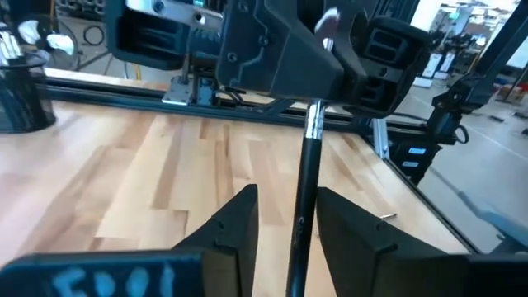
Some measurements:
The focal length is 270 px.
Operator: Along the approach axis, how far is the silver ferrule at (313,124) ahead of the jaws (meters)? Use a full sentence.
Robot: Projected onto the approach axis, the distance from the fingertips to the silver ferrule at (313,124) comes to 0.006 meters.
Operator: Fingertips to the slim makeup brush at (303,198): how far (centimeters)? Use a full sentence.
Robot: The distance separating the slim makeup brush at (303,198) from the fingertips is 0.6 centimeters.
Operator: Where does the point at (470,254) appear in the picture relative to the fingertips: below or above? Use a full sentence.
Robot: In the picture, the point at (470,254) is below the fingertips.
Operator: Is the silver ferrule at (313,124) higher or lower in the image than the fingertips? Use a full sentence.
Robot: In the image, the silver ferrule at (313,124) appears higher than the fingertips.
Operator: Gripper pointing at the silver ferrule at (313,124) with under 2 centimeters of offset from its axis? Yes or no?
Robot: No
